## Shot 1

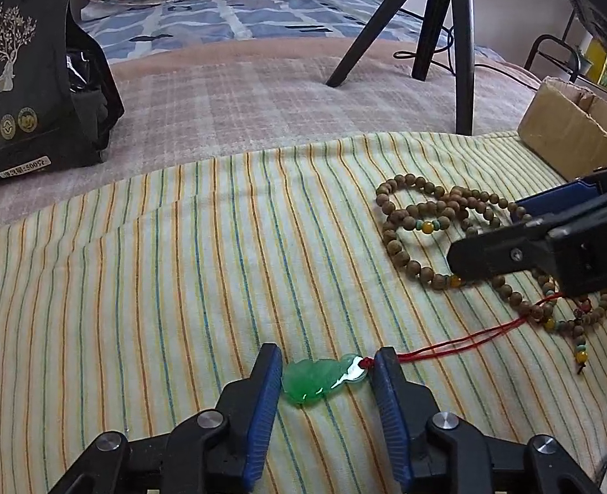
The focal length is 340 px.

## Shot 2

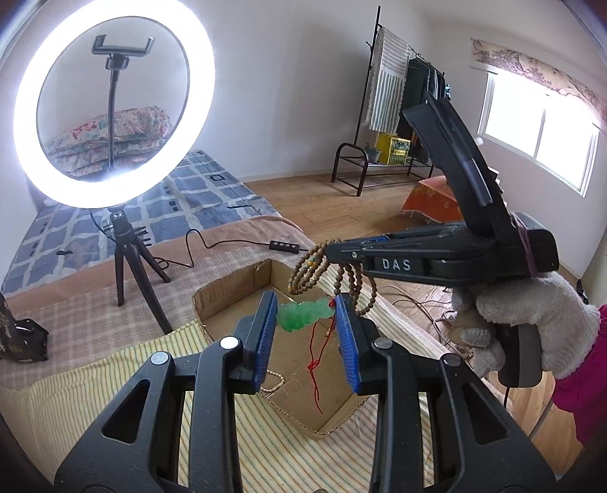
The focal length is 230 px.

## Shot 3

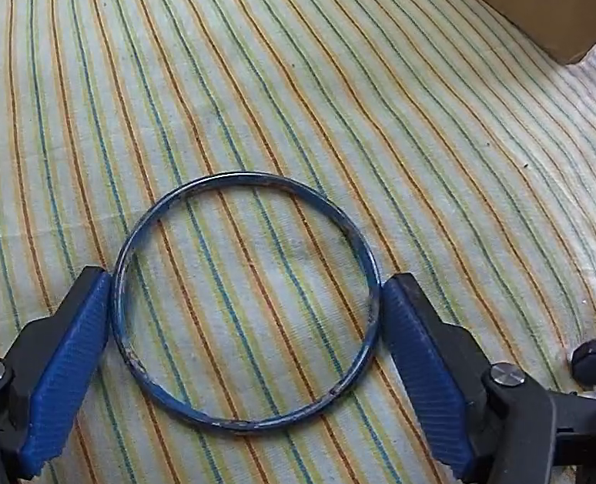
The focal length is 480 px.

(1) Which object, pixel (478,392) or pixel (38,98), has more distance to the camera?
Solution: pixel (38,98)
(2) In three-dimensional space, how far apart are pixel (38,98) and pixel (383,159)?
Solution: It comes to 116 millimetres.
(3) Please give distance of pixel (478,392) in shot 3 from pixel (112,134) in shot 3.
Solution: Around 121 millimetres, point to point.
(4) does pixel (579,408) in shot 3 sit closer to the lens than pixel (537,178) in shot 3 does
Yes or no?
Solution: yes
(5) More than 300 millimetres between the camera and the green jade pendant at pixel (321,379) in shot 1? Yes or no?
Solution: no
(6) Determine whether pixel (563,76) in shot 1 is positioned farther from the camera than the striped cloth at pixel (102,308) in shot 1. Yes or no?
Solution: yes
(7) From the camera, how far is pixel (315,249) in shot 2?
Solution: 226 millimetres from the camera.
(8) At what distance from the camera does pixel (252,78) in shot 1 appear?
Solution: 278 millimetres, roughly.
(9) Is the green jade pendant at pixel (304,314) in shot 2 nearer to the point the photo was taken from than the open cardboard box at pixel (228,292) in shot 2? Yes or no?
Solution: yes
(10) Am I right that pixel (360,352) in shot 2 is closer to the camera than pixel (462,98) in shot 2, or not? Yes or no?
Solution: yes
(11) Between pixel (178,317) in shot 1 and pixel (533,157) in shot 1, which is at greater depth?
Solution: Pixel (533,157) in shot 1 is further.
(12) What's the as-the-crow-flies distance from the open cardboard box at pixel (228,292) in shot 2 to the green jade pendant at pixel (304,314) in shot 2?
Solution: Roughly 277 millimetres in a straight line.
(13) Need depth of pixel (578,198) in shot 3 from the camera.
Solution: About 149 millimetres from the camera.
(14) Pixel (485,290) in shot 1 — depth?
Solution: Depth: 144 millimetres.
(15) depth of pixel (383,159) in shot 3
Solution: It's 145 millimetres away.
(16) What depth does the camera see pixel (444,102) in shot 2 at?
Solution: Estimated at 91 millimetres.
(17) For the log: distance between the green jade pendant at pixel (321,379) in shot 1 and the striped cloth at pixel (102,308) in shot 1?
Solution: That's roughly 93 millimetres.
